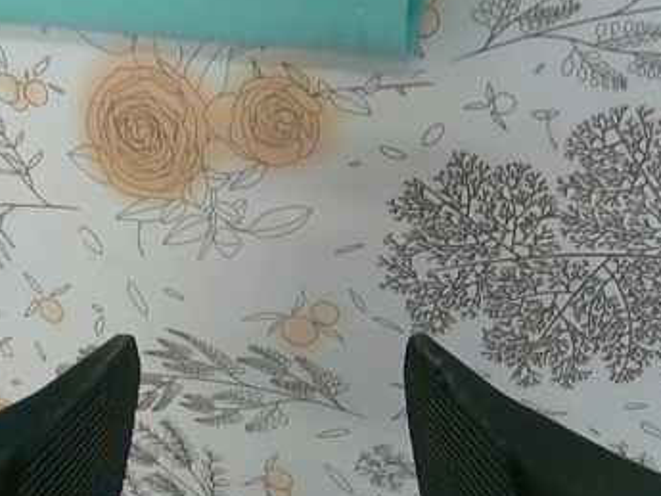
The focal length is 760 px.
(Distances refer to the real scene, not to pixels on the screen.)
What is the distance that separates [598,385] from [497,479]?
150 millimetres

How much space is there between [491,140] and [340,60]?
1.82 inches

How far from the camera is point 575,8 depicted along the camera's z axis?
190mm

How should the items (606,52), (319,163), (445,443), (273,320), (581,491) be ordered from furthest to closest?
1. (273,320)
2. (319,163)
3. (606,52)
4. (445,443)
5. (581,491)

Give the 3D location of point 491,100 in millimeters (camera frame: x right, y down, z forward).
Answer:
(42, -39, 201)

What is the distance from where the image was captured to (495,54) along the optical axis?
197 millimetres

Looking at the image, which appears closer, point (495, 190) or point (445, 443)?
point (445, 443)

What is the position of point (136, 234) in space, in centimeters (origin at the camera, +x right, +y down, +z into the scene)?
(-6.2, -0.4, 23.8)

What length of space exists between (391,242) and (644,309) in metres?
0.072

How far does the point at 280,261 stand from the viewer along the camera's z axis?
0.231m

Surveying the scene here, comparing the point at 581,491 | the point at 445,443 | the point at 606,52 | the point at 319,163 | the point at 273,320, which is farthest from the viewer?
the point at 273,320

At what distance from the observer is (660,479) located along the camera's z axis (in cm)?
8.3

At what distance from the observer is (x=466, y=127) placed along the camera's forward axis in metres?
0.205

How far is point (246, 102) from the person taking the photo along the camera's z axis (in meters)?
0.215

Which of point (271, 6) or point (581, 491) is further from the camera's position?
point (271, 6)

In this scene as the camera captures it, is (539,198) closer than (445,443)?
No

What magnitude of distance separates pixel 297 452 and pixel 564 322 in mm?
98

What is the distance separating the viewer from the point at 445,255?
22.0 cm

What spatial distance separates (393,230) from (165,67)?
0.267 feet

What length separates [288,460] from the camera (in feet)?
0.846

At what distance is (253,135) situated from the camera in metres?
0.218

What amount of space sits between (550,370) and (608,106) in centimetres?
7.8

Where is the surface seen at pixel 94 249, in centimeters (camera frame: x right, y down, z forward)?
(-7.8, 0.1, 24.4)
